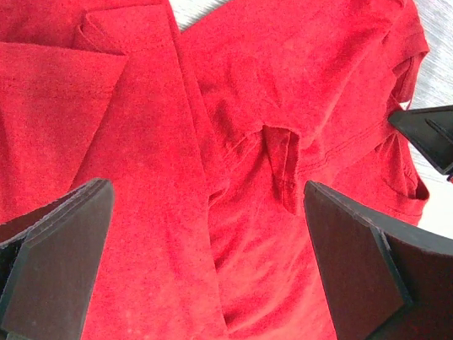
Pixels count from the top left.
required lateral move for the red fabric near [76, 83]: left
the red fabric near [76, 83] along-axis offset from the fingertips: 71 mm
